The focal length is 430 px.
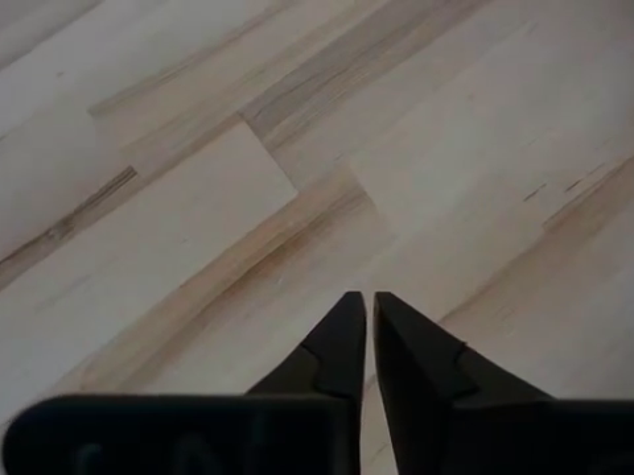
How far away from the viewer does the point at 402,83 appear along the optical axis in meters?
0.205

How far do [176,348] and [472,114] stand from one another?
0.596ft

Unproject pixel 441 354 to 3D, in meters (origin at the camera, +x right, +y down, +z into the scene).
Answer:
(0.021, 0.020, 0.071)

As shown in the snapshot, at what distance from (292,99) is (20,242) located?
5.21 inches

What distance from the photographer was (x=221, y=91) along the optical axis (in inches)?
7.58

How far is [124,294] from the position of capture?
19.1 centimetres

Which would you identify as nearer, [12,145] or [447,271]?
[12,145]

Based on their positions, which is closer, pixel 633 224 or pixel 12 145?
pixel 12 145

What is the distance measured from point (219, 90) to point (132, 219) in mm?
69

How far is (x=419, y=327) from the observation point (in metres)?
0.082

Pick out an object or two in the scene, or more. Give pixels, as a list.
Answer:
- table [370,310]

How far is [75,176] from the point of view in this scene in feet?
0.607

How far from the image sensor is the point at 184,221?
193mm

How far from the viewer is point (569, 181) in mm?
222

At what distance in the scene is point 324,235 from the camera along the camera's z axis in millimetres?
203

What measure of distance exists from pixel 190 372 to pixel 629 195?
247mm

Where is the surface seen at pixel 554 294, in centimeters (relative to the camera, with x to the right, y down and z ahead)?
(12.8, 3.1, 22.5)
